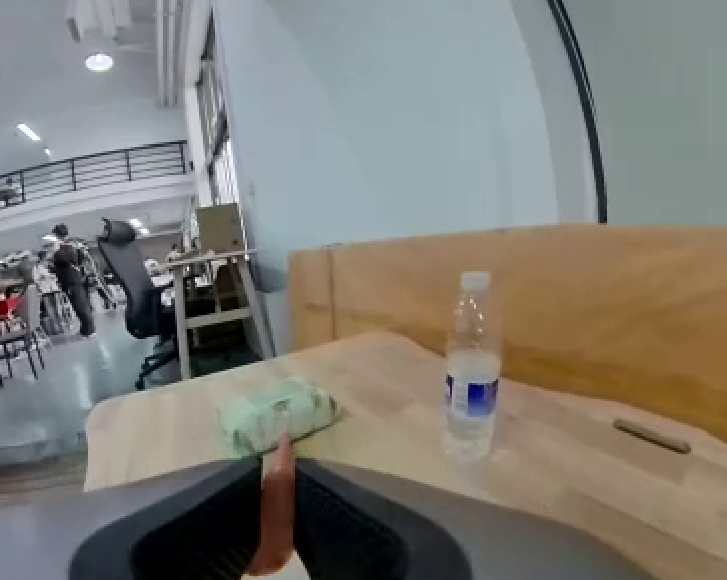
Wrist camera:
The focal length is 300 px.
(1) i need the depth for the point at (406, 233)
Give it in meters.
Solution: The point at (406, 233) sits about 0.894 meters away.
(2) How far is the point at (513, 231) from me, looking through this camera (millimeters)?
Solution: About 589 millimeters.
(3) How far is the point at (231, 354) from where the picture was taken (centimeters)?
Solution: Roughly 219.0 centimeters from the viewpoint.
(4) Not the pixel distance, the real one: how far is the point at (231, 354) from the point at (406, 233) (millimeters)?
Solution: Just about 1858 millimeters.
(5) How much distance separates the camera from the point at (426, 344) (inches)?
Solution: Estimated at 31.7 inches.
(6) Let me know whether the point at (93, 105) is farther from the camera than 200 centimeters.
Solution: Yes
